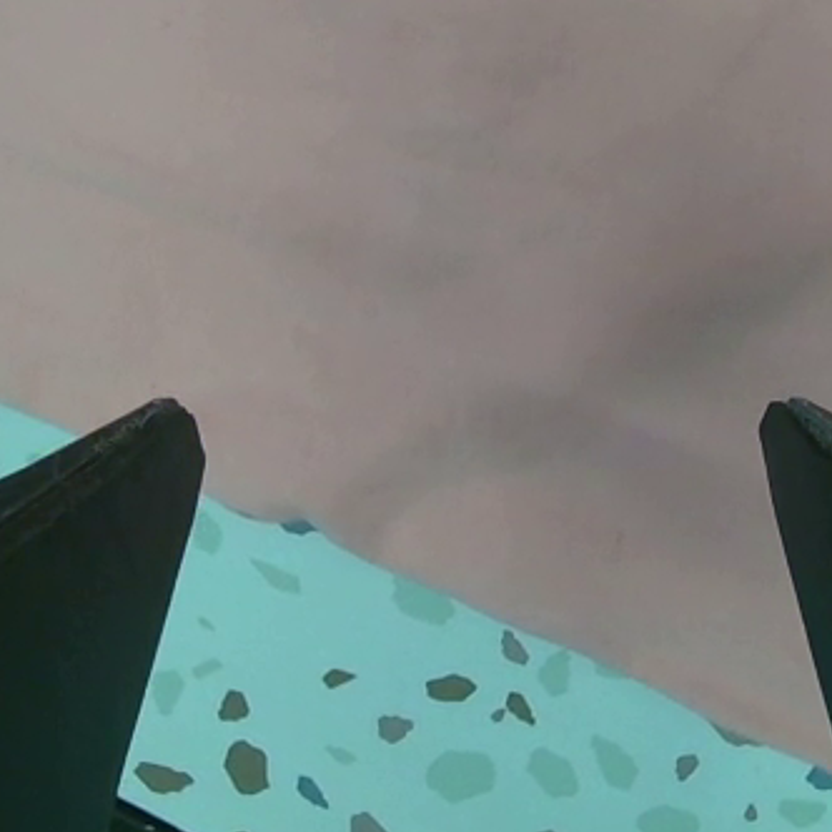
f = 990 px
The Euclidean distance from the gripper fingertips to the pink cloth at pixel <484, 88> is 9.1cm.
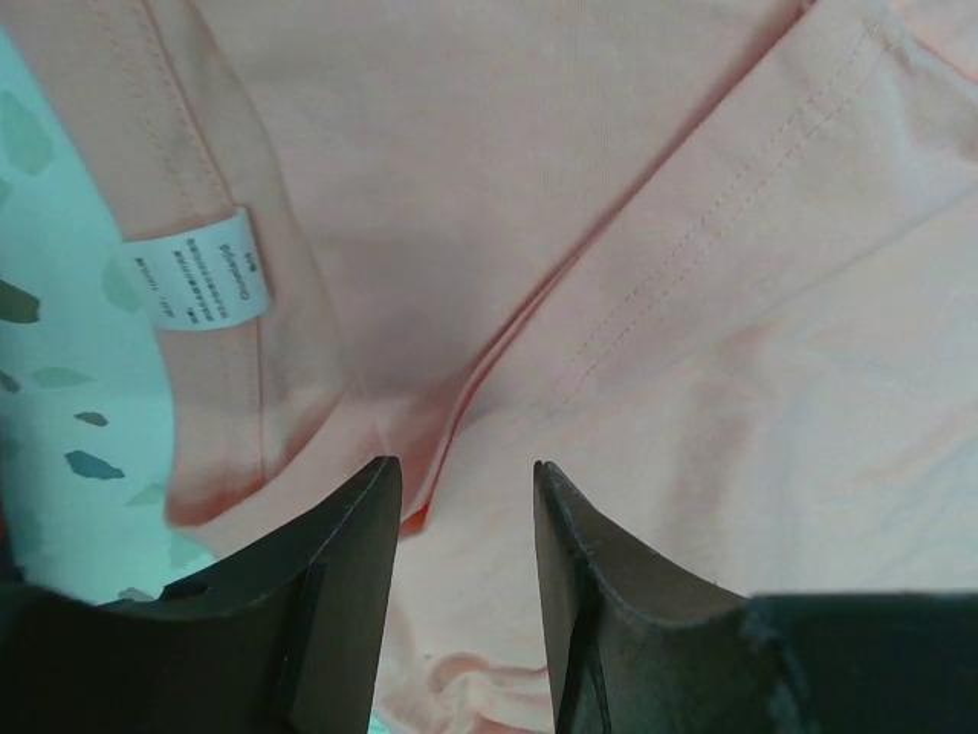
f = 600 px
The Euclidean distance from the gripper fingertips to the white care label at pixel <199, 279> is 8.1cm.
